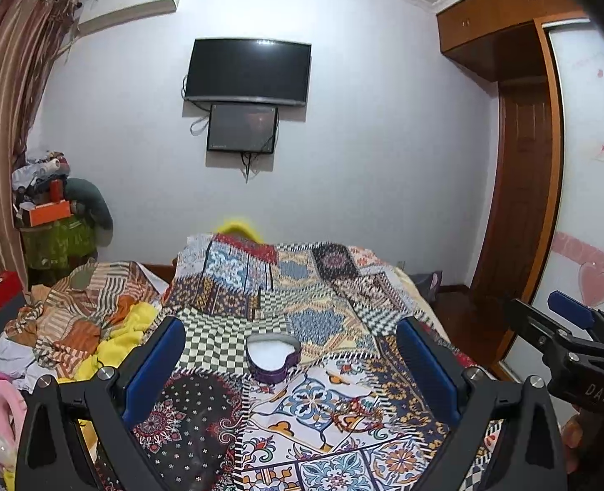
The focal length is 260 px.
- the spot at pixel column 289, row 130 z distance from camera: 58 inches.
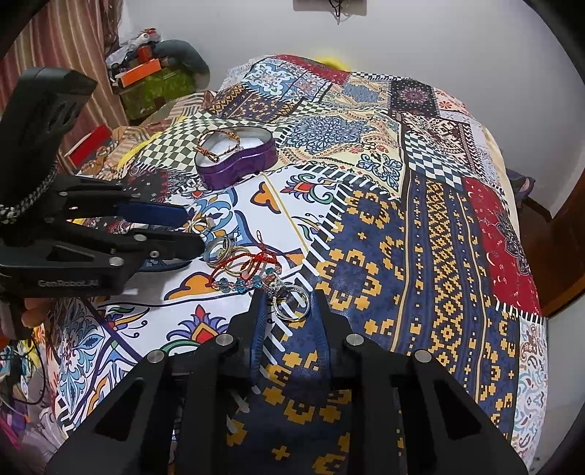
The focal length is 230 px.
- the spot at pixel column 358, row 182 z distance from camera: 8 inches.
